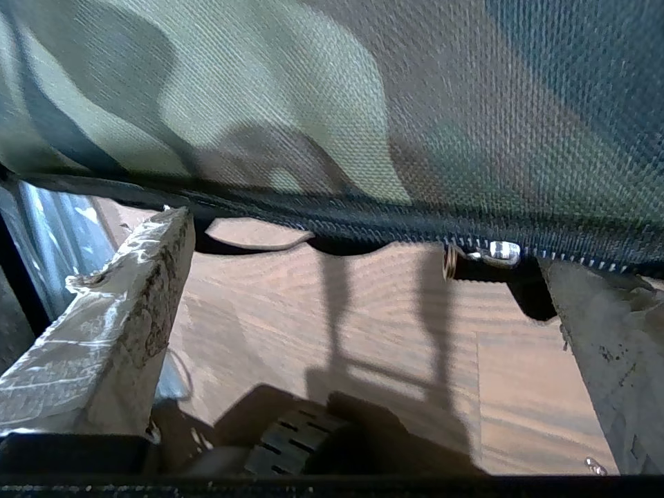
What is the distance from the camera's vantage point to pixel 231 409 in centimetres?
55.8

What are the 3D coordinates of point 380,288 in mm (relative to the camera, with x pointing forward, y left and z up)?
(327, -36, -29)

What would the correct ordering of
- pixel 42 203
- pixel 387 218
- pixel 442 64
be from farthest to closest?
1. pixel 42 203
2. pixel 387 218
3. pixel 442 64

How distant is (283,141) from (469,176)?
46 mm

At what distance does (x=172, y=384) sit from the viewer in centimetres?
63.2

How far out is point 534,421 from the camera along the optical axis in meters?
0.297

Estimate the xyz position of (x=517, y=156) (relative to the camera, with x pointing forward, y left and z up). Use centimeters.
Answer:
(8.6, -3.6, 1.8)

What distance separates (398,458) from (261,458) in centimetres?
12.6

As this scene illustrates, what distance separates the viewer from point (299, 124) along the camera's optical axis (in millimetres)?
105

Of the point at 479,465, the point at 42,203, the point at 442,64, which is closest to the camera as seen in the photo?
the point at 442,64

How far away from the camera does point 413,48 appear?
0.081m

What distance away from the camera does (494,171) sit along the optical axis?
0.089 m

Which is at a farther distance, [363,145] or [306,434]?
[306,434]

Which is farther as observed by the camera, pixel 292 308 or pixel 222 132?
pixel 292 308

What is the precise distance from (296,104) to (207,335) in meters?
0.451

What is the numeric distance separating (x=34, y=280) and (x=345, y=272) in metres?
0.443

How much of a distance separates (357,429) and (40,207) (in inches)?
18.01

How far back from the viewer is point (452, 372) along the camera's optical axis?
320 mm

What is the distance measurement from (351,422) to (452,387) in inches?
4.14

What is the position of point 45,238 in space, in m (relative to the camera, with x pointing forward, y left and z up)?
(0.546, 0.354, 0.013)

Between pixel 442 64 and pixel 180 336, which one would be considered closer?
pixel 442 64

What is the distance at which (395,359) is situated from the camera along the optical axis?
1.144 ft

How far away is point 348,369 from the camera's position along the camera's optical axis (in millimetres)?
388
